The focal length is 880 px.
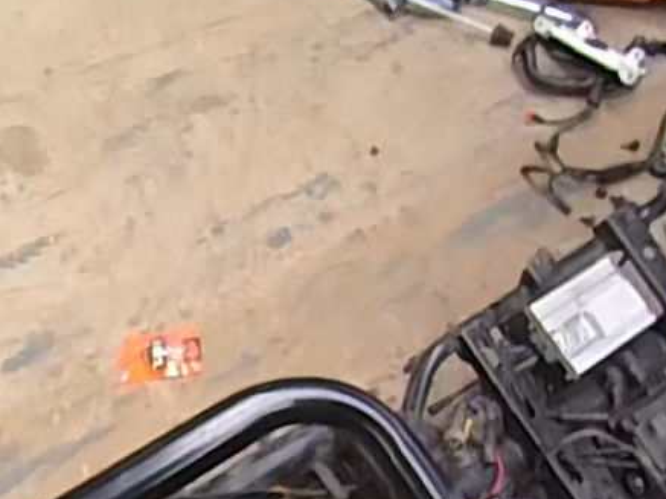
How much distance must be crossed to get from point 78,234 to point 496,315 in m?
0.438

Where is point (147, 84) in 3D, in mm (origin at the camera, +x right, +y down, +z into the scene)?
(-214, -188, 1030)

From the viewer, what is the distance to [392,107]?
1.029 meters

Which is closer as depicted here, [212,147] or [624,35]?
[212,147]

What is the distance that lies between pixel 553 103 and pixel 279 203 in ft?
1.162

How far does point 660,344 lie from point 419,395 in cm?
22.5

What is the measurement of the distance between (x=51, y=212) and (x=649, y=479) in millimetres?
630

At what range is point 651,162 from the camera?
3.249 ft

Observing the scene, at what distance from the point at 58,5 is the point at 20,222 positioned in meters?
0.344

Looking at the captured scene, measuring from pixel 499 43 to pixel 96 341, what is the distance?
59.6 cm

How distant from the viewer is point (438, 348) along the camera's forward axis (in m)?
0.699

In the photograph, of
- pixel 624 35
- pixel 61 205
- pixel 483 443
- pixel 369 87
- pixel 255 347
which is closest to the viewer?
pixel 483 443

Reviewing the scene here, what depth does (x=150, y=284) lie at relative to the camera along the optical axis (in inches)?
34.08

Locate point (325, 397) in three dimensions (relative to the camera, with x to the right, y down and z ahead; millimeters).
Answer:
(-3, 50, 295)

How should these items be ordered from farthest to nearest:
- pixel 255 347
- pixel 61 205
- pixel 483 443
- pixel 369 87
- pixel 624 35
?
pixel 624 35 → pixel 369 87 → pixel 61 205 → pixel 255 347 → pixel 483 443

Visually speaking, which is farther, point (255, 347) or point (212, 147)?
point (212, 147)

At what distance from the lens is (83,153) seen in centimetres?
96.3

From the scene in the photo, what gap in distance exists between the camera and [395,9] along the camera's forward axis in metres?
1.119

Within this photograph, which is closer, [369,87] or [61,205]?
[61,205]

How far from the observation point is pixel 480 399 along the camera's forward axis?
0.703m

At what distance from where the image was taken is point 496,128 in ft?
3.321

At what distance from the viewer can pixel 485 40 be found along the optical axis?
3.558 feet

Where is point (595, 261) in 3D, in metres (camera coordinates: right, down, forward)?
(0.225, 0.011, 0.757)
